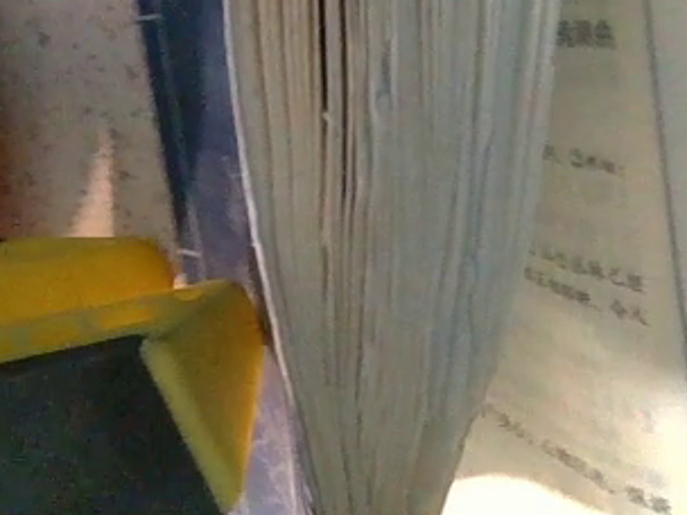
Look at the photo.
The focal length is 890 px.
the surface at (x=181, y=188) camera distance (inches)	7
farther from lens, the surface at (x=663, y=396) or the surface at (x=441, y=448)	surface at (x=663, y=396)
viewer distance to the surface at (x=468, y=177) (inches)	4
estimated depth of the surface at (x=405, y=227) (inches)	3
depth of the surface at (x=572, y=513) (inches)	7
